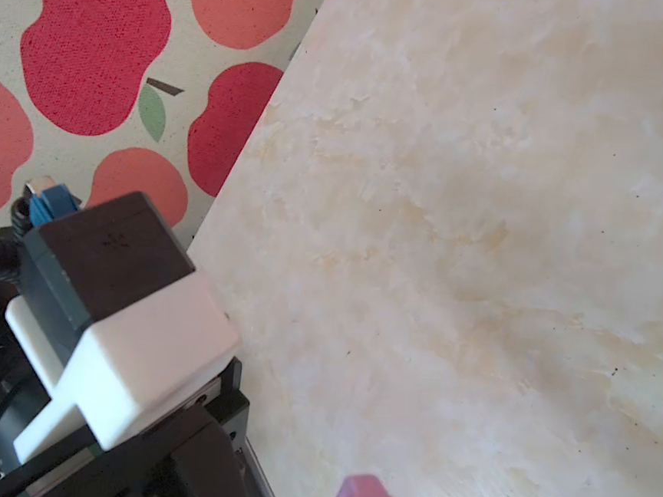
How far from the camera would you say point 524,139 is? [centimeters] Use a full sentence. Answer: The camera sees point 524,139 at a depth of 36.8 centimeters.
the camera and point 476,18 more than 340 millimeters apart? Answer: yes
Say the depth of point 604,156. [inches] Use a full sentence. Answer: Point 604,156 appears at a camera distance of 12.8 inches.
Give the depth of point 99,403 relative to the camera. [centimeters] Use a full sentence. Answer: From the viewpoint of this photo, point 99,403 is 11.3 centimeters away.
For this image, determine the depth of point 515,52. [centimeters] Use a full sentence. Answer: From where the picture was taken, point 515,52 is about 39.5 centimeters away.
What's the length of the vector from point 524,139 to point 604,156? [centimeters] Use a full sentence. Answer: The 3D distance between point 524,139 and point 604,156 comes to 5.9 centimeters.
